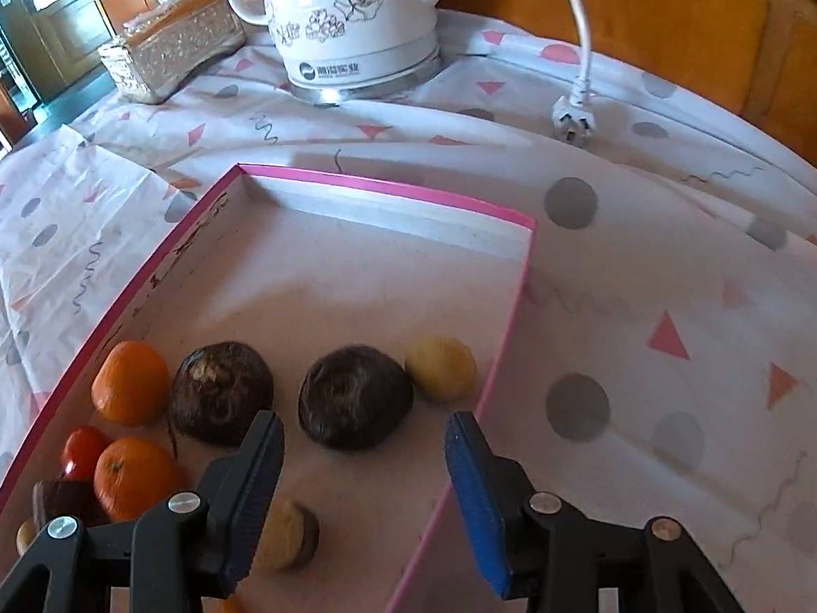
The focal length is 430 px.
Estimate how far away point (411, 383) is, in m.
0.165
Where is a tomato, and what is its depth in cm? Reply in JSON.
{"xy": [86, 444], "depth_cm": 16.1}
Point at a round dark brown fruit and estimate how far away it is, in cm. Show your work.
Pixel: (355, 394)
Edges: (320, 443), (385, 354)
Apparent span = √((385 − 320)² + (443 − 354)²) = 110 px
True span ≈ 4.2 cm
Depth = focal length × true span / apparent span = 430 × 4.2 / 110 = 16.4 cm
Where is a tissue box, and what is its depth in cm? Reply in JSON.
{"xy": [159, 50], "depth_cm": 40.6}
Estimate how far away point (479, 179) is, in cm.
22.9
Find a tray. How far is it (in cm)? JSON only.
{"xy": [290, 263], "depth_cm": 23.1}
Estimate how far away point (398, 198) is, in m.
0.215
